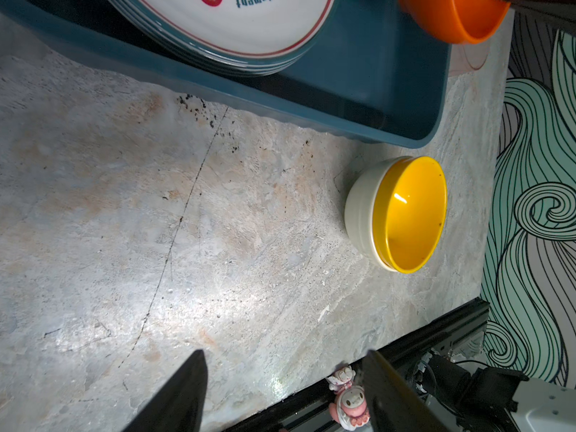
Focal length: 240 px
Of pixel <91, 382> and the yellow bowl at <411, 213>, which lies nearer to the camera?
pixel <91, 382>
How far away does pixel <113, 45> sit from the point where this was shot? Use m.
0.105 m
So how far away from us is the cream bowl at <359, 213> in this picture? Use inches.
9.6 in
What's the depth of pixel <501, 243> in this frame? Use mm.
597 mm
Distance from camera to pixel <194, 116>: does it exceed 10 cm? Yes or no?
yes
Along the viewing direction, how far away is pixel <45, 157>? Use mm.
149 mm
